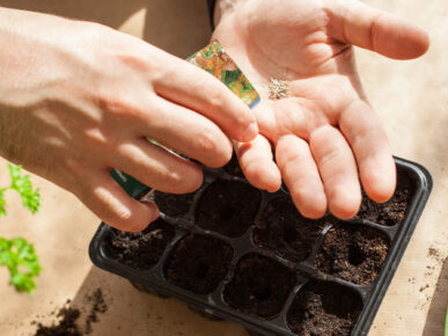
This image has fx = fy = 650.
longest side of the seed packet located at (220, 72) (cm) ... 10.0
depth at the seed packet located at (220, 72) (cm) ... 38.8
